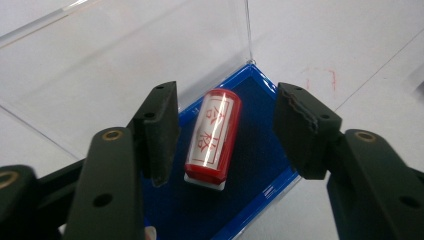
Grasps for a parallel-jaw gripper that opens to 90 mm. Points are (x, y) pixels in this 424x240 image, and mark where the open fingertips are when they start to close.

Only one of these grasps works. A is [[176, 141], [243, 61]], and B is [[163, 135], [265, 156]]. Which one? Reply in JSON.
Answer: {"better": "B", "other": "slips"}

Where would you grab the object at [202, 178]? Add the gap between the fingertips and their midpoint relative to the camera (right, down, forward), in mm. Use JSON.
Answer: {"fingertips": [[179, 136], [249, 151]], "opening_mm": 46, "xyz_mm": [1, 15, 138]}

